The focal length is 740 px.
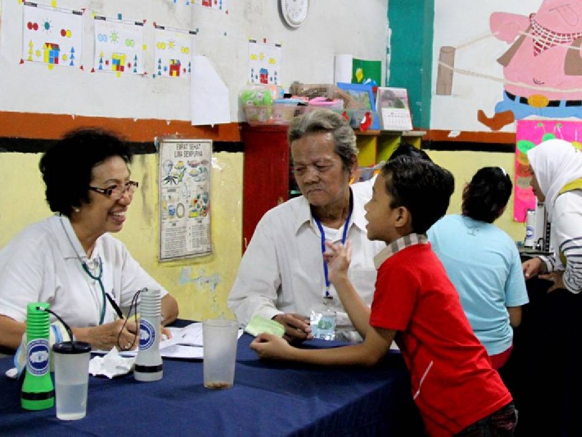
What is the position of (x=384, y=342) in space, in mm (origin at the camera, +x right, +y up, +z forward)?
(260, -342, 2055)

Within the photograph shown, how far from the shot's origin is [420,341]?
6.69ft

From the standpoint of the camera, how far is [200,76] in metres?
4.12

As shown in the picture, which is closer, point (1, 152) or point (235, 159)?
point (1, 152)

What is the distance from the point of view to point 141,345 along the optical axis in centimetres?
189

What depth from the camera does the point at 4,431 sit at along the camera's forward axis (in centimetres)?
153

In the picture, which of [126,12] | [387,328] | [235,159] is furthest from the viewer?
[235,159]

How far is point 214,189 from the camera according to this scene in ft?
14.3

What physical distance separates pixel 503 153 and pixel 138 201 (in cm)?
338

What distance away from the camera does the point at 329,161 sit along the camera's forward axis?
2675 millimetres

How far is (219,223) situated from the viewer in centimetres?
442

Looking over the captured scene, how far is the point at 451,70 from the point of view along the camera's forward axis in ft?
20.4

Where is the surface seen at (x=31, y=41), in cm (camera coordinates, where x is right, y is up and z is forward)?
(-110, 75, 312)

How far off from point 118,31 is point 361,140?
236 centimetres

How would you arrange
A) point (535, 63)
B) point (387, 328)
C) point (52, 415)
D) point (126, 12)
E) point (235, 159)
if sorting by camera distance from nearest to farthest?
point (52, 415), point (387, 328), point (126, 12), point (235, 159), point (535, 63)

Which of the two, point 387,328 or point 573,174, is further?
point 573,174

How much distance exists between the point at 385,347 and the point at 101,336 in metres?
0.83

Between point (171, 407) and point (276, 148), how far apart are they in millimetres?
2893

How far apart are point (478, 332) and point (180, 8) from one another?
2.27 meters

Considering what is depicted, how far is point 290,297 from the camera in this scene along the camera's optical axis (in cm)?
272

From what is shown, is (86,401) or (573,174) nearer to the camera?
(86,401)

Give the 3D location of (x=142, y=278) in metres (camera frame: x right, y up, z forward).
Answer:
(-0.55, -0.22, 2.72)

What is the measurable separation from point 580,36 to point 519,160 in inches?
40.7
